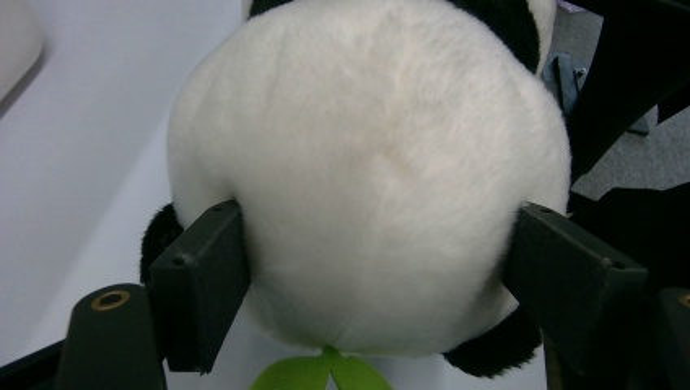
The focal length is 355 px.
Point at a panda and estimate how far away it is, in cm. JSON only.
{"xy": [367, 178], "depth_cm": 7.4}
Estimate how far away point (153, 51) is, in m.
0.239
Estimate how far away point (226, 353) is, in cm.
16.1
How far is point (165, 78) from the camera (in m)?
0.230
